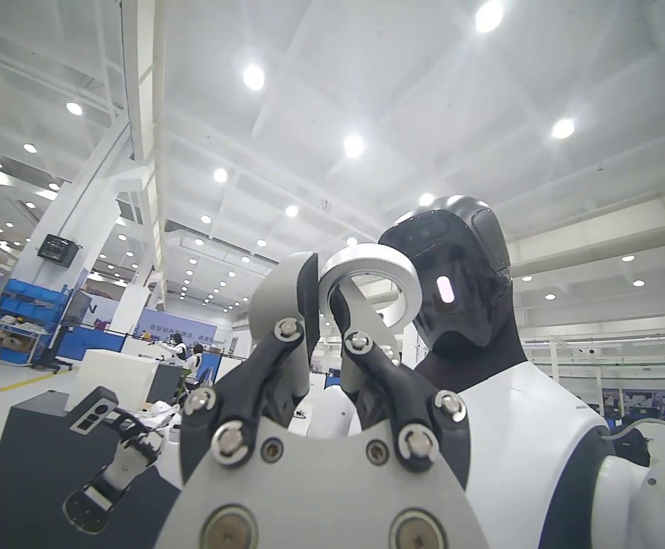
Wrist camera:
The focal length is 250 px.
From the camera, how far is point (551, 218), in m? 3.98m
What's the camera's distance to point (576, 375), in m? 4.80m
How much distance lies between point (551, 218) and point (144, 220), point to point, in m? 8.61m
Is point (211, 137) set back farther from the camera than point (144, 220)? (yes/no) No
In terms of distance to the camera, which is greater: point (128, 93) or point (565, 132)? Point (128, 93)
Depth reading at point (106, 49), in m? 3.27m
Please give distance of point (128, 93) from point (106, 49). Answer in m. 0.64m
